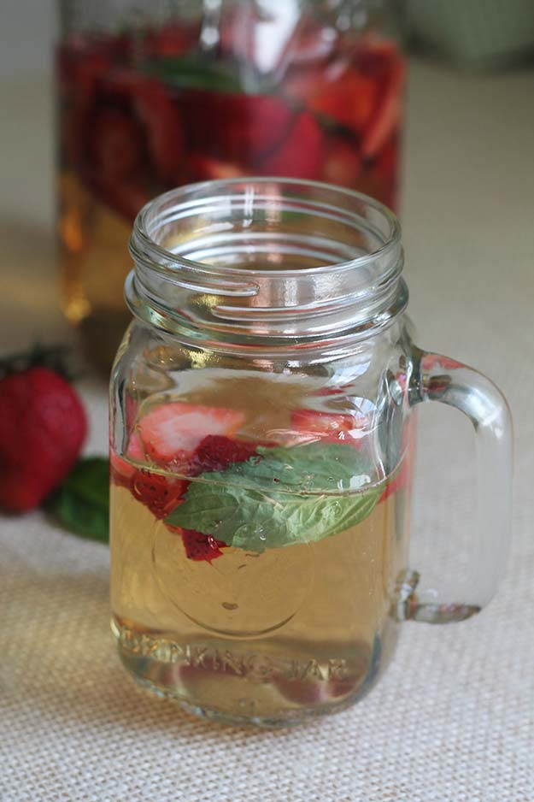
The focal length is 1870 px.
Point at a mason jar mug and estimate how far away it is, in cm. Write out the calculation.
Position in the image: (277, 451)
Endpoints: (277, 182), (281, 721)
Span in the image = √((281 - 277)² + (721 - 182)²) = 539 px
Real span ≈ 13.8 cm
Depth = focal length · real span / span in the image = 1870 · 13.8 / 539 = 47.9 cm
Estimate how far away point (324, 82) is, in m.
0.66
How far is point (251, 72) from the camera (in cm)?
65.8
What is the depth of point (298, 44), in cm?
67.0
